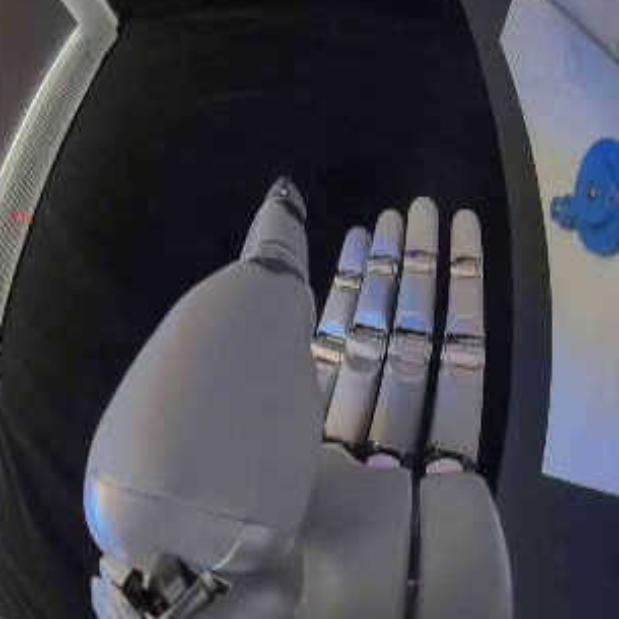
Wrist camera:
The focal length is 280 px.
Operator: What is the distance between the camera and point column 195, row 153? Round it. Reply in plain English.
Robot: In this image, the depth of point column 195, row 153 is roughly 57 centimeters.
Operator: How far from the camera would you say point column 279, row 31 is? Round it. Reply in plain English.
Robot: In this image, the depth of point column 279, row 31 is roughly 63 centimeters.
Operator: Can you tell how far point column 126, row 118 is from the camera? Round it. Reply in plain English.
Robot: In camera coordinates, point column 126, row 118 has a depth of 62 centimeters.
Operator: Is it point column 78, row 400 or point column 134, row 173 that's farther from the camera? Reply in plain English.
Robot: Seen from the camera, of point column 78, row 400 and point column 134, row 173 the further one is point column 134, row 173.
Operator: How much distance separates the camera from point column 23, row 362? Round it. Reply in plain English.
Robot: The estimated depth of point column 23, row 362 from the camera is 53 centimeters.
